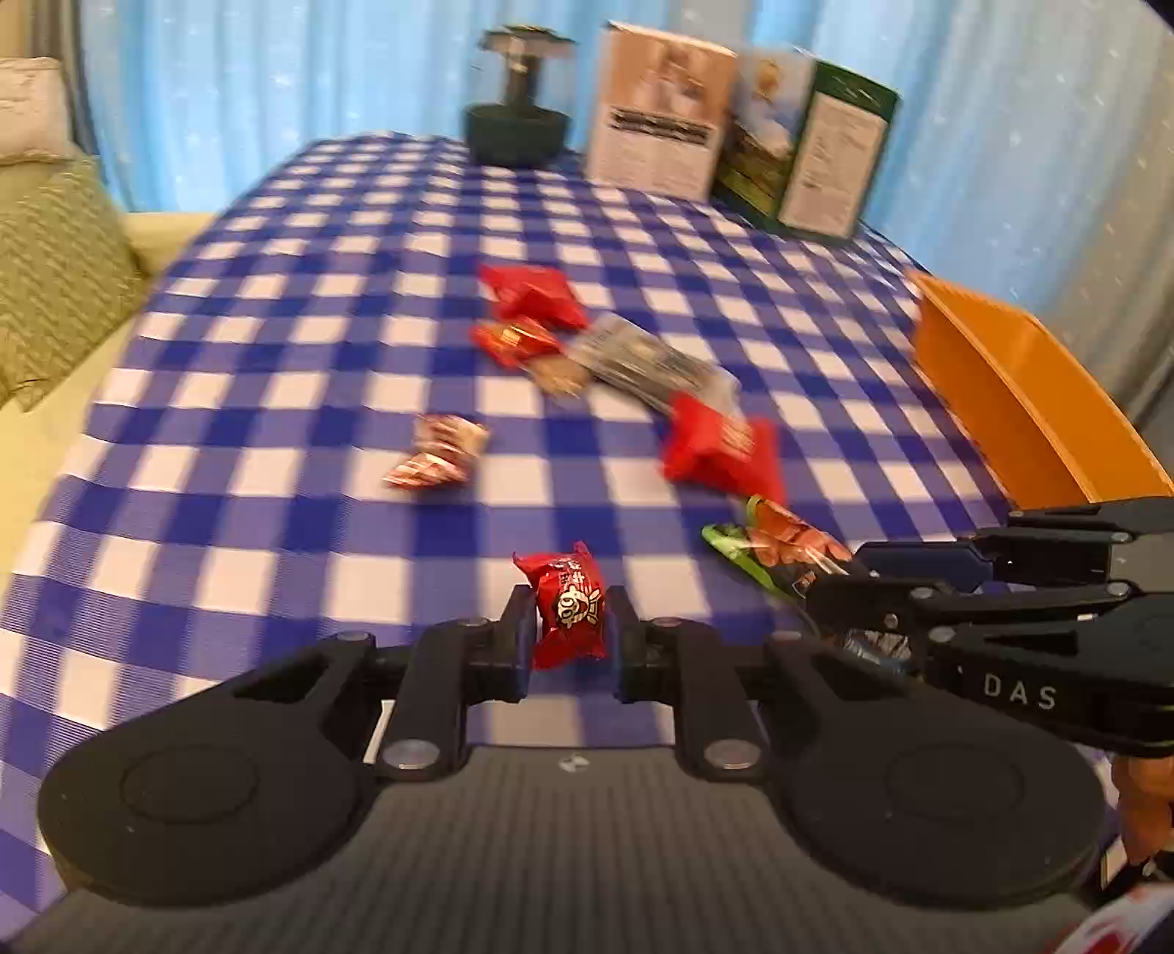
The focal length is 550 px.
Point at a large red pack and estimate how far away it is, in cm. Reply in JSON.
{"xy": [720, 448], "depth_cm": 23.1}
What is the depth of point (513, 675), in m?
0.09
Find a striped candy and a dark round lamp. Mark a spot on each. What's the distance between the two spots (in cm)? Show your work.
Striped candy: pixel (441, 456), depth ~ 22.0 cm
Dark round lamp: pixel (518, 111), depth ~ 52.5 cm
Gap across the image ~ 39.5 cm
Depth gap = 52.5 - 22.0 = 30.5 cm
Straight-line distance = sqrt(gap across the image**2 + depth gap**2) = sqrt(39.5**2 + 30.5**2) = 49.9 cm
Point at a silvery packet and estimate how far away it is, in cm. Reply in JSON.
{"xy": [646, 360], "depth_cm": 27.7}
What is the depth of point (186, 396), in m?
0.23
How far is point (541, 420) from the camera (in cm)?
26.4
